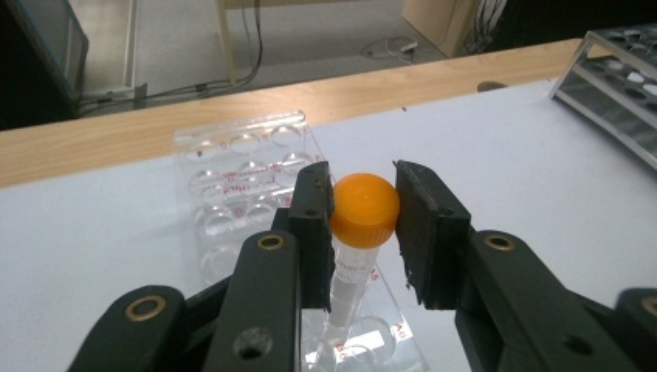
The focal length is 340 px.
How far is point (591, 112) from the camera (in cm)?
33.1
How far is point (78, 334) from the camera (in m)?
0.185
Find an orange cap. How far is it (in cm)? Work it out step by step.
Location: (363, 219)
Edge pixels: (335, 209), (397, 213)
Apparent size = √((397 - 335)² + (213 - 209)²) = 62 px
Physical size ≈ 1.6 cm
Depth = focal length · physical size / apparent size = 340 · 1.6 / 62 = 8.8 cm
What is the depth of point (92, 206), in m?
0.241
